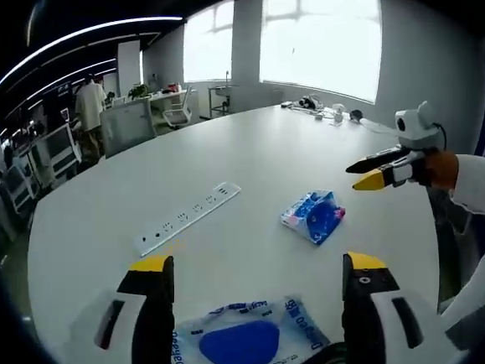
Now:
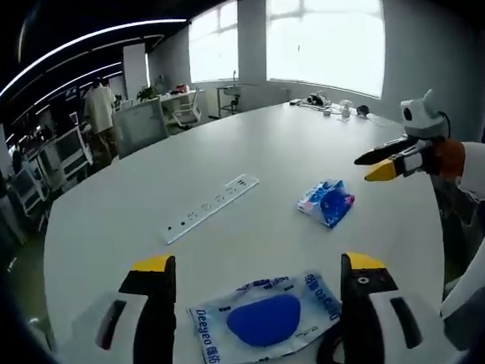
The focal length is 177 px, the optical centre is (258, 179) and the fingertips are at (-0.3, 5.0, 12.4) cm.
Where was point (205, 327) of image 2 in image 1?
[177, 349]
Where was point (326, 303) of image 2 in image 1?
[307, 331]
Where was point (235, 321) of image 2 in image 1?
[208, 346]
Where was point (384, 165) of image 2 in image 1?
[373, 175]
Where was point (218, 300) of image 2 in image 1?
[190, 323]
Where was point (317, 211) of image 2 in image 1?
[303, 227]
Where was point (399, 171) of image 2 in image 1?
[388, 181]
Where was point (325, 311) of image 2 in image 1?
[306, 340]
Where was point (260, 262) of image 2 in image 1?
[237, 283]
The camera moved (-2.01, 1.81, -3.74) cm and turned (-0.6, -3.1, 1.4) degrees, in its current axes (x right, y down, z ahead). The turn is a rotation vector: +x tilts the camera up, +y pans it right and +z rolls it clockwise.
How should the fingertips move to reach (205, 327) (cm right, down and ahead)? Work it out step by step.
Match in image 1: (177, 349)
Lens distortion: too large to triangulate
Depth by eye ~ 17.4 cm
Right of the camera ~ -7.4 cm
Down from the camera ~ 20.5 cm
Offset = (right, down, depth) - fingertips = (-7.4, 20.5, 17.4) - (-0.3, 5.0, 12.4) = (-7.1, 15.5, 5.0) cm
Would closing now pinch that exact spot? no
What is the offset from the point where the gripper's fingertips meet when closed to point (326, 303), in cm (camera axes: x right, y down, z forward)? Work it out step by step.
Match in image 1: (307, 331)
Lens distortion: too large to triangulate
Depth by eye ~ 19.9 cm
Right of the camera ~ 10.0 cm
Down from the camera ~ 18.1 cm
Offset = (right, down, depth) - fingertips = (10.0, 18.1, 19.9) - (-0.3, 5.0, 12.4) = (10.3, 13.1, 7.5) cm
Would closing now pinch that exact spot? no
